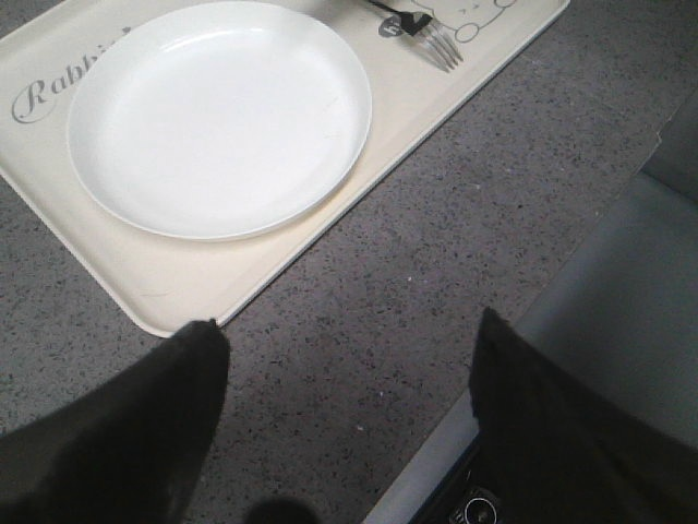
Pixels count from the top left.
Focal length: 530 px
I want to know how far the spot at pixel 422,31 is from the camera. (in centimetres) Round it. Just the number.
38

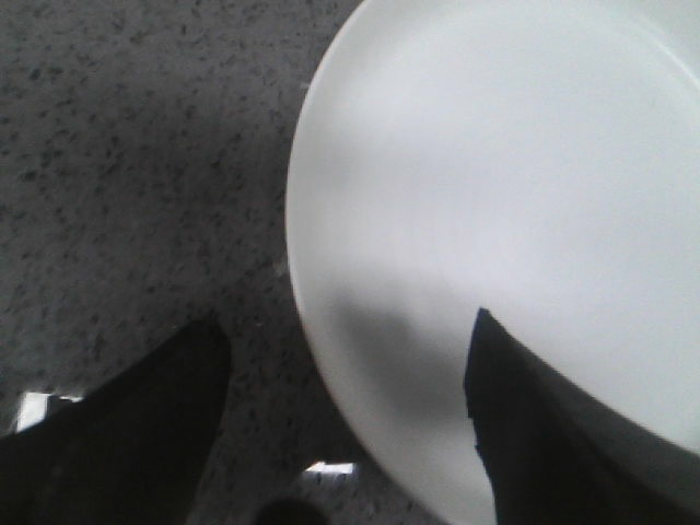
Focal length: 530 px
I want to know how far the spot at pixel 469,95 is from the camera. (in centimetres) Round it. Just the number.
18

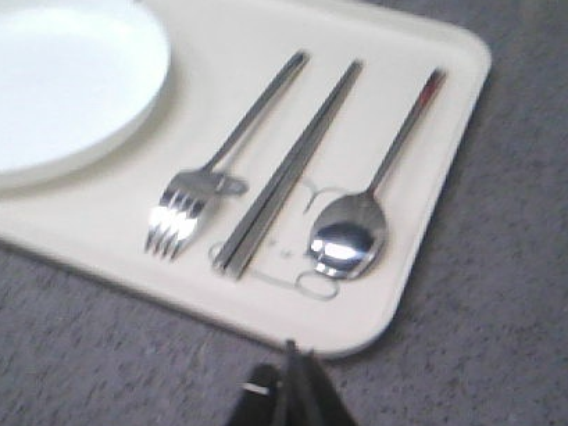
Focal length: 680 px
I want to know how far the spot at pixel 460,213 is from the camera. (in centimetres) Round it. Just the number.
36

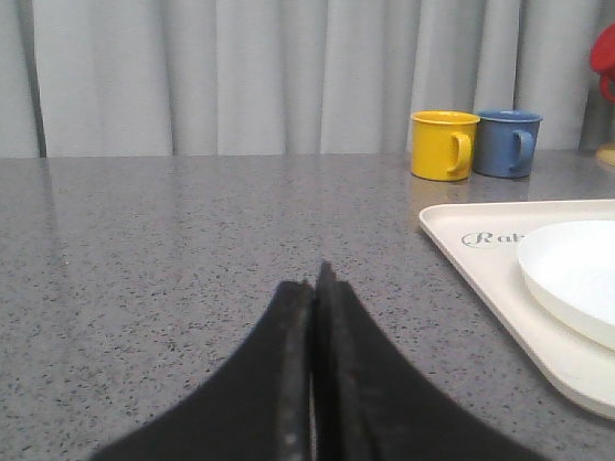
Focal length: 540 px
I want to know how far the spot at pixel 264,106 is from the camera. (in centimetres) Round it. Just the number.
69

